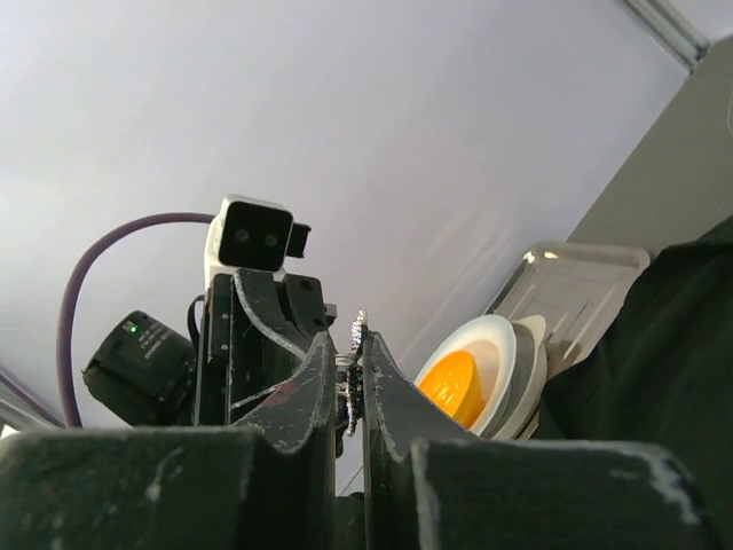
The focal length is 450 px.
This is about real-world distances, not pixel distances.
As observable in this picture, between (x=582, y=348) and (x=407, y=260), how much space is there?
0.956 ft

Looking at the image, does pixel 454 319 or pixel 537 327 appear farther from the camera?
pixel 454 319

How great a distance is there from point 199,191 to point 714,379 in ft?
2.003

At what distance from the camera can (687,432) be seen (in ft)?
1.008

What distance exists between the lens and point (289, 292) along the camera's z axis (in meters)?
0.245

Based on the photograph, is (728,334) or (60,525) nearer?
(60,525)

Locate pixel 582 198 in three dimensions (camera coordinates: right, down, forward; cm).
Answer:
(33.4, -12.4, 69.1)

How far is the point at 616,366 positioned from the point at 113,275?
63.4 cm

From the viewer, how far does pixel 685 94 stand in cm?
59.5

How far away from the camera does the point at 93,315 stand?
0.643 metres

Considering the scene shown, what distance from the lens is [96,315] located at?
2.110 feet

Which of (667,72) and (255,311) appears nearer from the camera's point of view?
(255,311)

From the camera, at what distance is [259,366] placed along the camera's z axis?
9.03 inches

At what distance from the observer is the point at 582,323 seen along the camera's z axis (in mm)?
486

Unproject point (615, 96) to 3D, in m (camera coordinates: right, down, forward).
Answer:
(0.376, -0.274, 0.669)

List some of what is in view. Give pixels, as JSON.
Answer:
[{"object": "brooch", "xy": [357, 332]}]

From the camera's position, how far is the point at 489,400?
46.6cm

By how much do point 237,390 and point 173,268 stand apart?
1.583 feet
